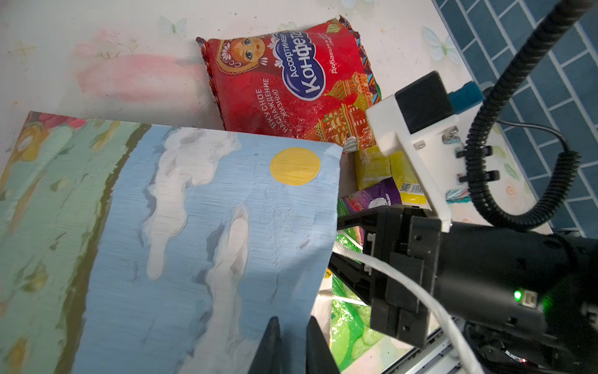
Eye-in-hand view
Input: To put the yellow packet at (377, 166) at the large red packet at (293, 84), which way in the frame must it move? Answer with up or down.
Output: Up
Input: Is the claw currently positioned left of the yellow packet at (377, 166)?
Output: Yep
